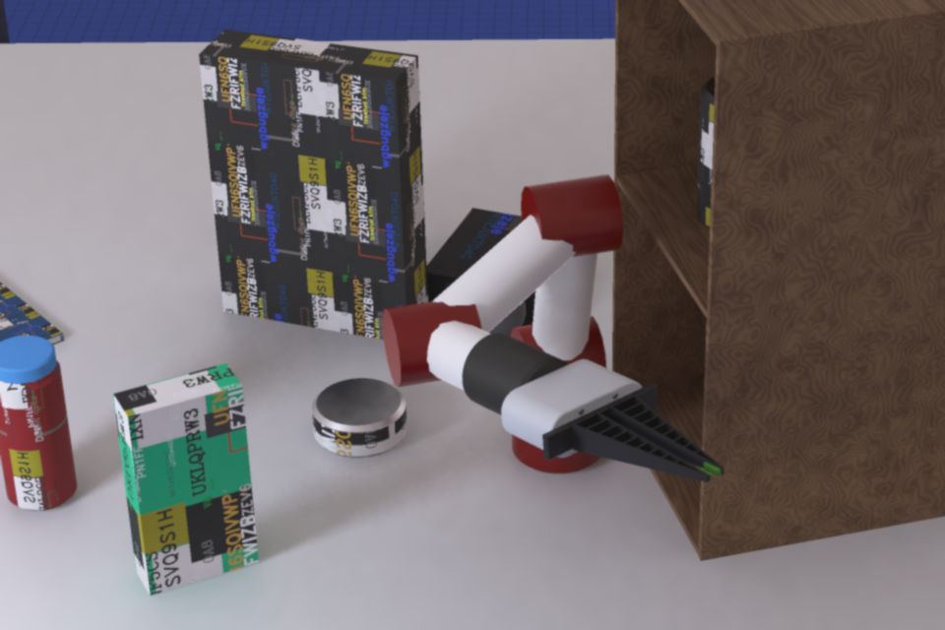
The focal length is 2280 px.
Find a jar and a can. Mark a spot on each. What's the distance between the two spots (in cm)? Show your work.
Jar: pixel (34, 425), depth ≈ 193.5 cm
Can: pixel (359, 417), depth ≈ 203.7 cm
Gap in the image plane ≈ 27.1 cm
Depth gap = 203.7 - 193.5 = 10.2 cm
Total distance = √(gap in the image plane² + depth gap²) = √(27.1² + 10.2²) = 29.0 cm
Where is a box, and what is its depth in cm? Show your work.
Position in the image: (315, 180)
Edge pixels: (308, 40), (319, 328)
Size in pixels = √((319 - 308)² + (328 - 40)²) = 288 px
Physical size ≈ 29.0 cm
Distance from the camera = focal length × physical size / size in pixels = 2280 × 29.0 / 288 = 229.6 cm
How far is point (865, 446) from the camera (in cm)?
188.8
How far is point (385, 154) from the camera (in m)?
2.098
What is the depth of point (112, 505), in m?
1.993
